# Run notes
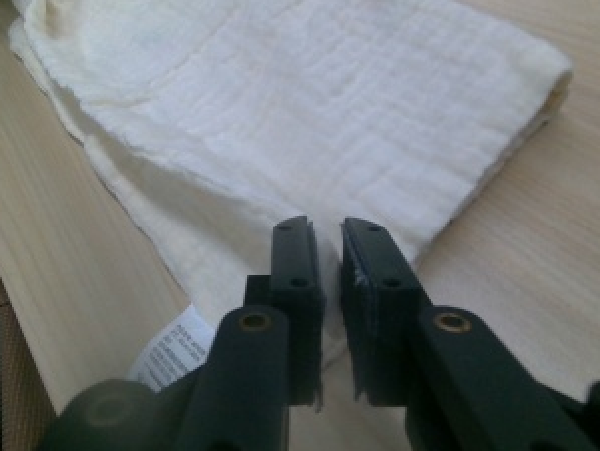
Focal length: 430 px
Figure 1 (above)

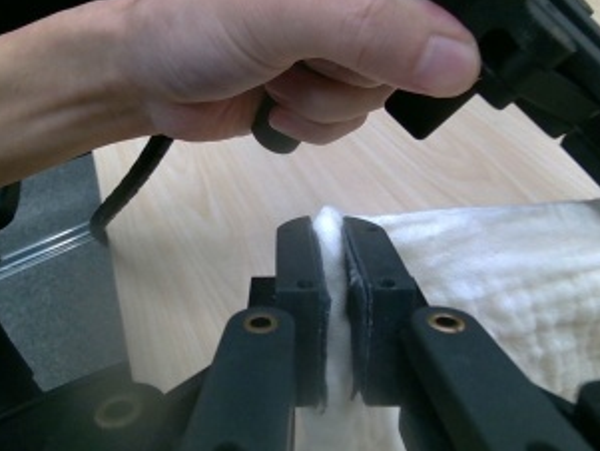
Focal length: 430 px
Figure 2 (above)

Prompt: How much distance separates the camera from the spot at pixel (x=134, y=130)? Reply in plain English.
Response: Relative to the camera, the spot at pixel (x=134, y=130) sits at a depth of 7.3 inches.

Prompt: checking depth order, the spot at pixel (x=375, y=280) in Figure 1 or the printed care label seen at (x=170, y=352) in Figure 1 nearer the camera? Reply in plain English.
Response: Of the two, the spot at pixel (x=375, y=280) in Figure 1 and the printed care label seen at (x=170, y=352) in Figure 1, the one nearest the camera is the spot at pixel (x=375, y=280) in Figure 1.

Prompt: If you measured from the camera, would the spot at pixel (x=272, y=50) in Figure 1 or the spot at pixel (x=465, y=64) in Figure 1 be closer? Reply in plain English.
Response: Looking at the spot at pixel (x=272, y=50) in Figure 1 and the spot at pixel (x=465, y=64) in Figure 1, the camera sits closer to the spot at pixel (x=465, y=64) in Figure 1.

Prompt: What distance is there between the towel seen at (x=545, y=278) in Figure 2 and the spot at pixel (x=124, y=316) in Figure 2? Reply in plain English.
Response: Taking depth into account, the towel seen at (x=545, y=278) in Figure 2 and the spot at pixel (x=124, y=316) in Figure 2 are 8.8 inches apart.

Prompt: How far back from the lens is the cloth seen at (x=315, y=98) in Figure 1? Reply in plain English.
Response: The cloth seen at (x=315, y=98) in Figure 1 has a depth from the camera of 6.6 inches.

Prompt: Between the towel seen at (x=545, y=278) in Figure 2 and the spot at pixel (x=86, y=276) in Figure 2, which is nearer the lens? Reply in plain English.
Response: Between the spot at pixel (x=86, y=276) in Figure 2 and the towel seen at (x=545, y=278) in Figure 2, the one closer to the camera is the towel seen at (x=545, y=278) in Figure 2.

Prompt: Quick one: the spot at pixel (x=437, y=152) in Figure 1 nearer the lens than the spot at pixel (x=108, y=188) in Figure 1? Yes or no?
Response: Yes

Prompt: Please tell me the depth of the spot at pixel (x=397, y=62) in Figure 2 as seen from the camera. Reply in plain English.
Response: From the lens, the spot at pixel (x=397, y=62) in Figure 2 is about 4.5 inches away.

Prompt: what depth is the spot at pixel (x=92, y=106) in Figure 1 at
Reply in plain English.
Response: Seen from the camera, the spot at pixel (x=92, y=106) in Figure 1 lies at a depth of 7.3 inches.

